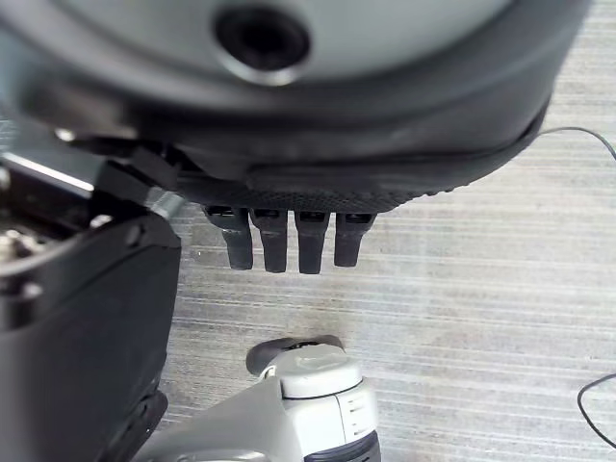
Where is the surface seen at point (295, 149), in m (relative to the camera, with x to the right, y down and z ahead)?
(-0.003, -0.020, 0.063)

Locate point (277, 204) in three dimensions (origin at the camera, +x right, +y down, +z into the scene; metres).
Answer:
(-0.009, -0.011, 0.088)

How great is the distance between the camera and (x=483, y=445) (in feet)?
1.73

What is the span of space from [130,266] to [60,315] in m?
0.02

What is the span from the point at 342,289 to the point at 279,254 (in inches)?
18.38

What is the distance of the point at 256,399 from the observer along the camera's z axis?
0.22 metres

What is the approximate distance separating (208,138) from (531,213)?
26.79 inches

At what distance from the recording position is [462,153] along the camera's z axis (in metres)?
0.07

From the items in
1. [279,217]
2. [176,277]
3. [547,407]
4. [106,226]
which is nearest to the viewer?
[106,226]

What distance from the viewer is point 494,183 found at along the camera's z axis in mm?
584

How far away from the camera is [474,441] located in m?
0.53

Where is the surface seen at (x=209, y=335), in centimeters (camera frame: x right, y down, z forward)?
(-21.8, 21.0, 64.7)

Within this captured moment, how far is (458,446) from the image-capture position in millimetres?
534

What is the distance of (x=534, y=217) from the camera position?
56.3 cm

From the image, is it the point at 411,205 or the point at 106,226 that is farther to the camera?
the point at 411,205

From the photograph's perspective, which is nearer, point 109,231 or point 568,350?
point 109,231

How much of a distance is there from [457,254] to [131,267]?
61.1 cm

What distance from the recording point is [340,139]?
0.06m

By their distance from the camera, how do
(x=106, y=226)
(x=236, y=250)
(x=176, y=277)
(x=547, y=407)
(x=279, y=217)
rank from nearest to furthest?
(x=106, y=226) → (x=176, y=277) → (x=279, y=217) → (x=236, y=250) → (x=547, y=407)

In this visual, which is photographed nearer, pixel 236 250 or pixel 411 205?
pixel 236 250

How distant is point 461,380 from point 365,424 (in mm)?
387

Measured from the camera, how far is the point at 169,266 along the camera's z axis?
8.1 cm

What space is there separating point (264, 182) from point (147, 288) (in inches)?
1.61
